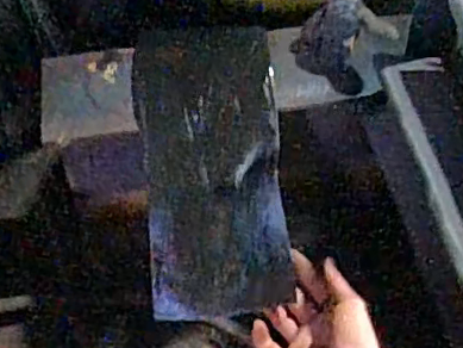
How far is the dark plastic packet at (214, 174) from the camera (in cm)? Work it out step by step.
Opposite edges: (199, 27), (227, 315)
Physical size ~ 26.1 cm
Apparent size = sqrt((227 - 199)**2 + (315 - 27)**2) = 289 px
Focal length ~ 710 px
Distance = focal length * physical size / apparent size = 710 * 26.1 / 289 = 64.1 cm
